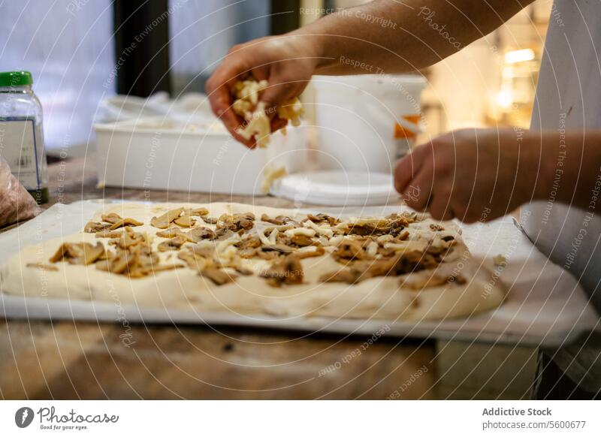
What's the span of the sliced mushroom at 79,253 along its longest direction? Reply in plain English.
Taking its longest dimension, the sliced mushroom at 79,253 measures about 0.06 m.

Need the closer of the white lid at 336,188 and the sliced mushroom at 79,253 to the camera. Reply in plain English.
The nearer to the camera, of the white lid at 336,188 and the sliced mushroom at 79,253, is the sliced mushroom.

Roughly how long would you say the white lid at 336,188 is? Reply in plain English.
The estimate for the length of the white lid at 336,188 is 0.20 m.

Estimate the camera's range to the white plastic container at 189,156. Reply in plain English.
Along the camera's viewing axis, the white plastic container at 189,156 is 1.37 m out.

